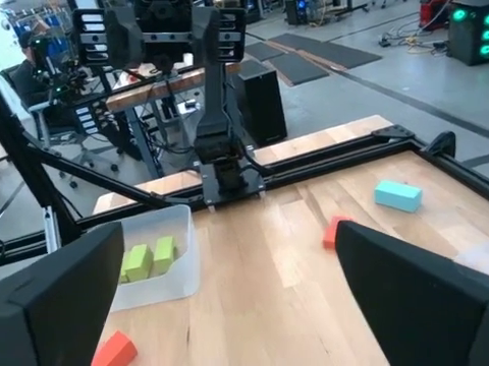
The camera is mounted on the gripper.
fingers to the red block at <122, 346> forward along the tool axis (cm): 22.0
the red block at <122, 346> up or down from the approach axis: down
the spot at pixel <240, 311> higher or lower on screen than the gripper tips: lower
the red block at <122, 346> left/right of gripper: left
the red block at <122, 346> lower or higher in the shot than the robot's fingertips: lower
